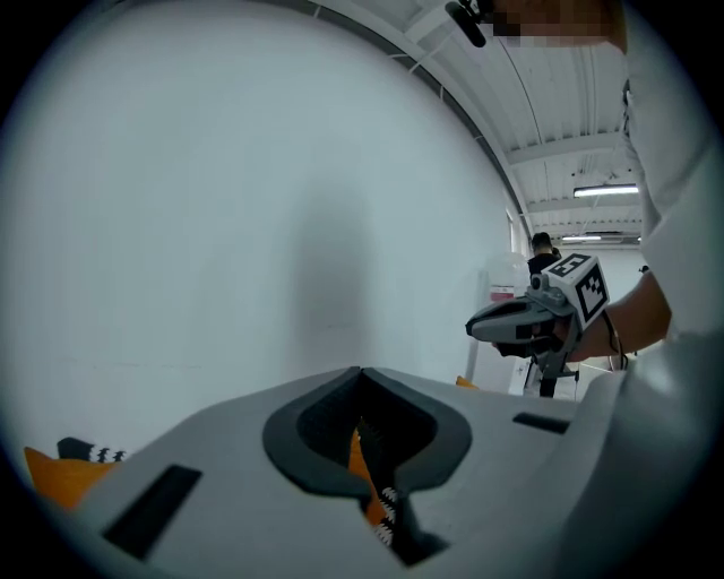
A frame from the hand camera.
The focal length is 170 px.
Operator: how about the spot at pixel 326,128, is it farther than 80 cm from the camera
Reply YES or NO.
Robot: NO
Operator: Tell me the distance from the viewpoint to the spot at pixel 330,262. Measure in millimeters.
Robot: 479 mm
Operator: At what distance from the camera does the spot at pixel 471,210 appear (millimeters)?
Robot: 1033 mm
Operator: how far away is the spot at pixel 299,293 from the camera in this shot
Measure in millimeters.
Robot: 432 mm
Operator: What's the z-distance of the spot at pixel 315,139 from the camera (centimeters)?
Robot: 43.0 cm
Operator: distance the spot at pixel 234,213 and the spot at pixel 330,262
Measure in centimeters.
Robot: 28.0 cm
